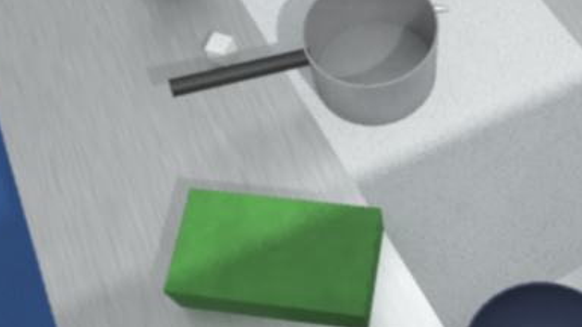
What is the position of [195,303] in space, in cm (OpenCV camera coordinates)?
(-11.0, 16.3, 83.6)

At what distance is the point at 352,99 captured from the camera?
0.883 metres

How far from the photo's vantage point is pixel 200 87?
0.871 m

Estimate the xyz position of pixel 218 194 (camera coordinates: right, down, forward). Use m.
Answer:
(-0.084, 0.037, 0.855)

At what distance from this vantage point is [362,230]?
0.801m

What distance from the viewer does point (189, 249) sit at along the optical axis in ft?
2.720

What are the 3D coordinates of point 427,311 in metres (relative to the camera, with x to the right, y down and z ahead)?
(0.159, 0.172, 0.810)

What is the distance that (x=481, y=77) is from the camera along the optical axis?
3.082 ft

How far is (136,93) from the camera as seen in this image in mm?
1024

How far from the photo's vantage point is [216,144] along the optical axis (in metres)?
0.964

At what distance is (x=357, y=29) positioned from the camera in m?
1.004

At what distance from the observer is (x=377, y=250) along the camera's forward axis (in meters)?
0.816
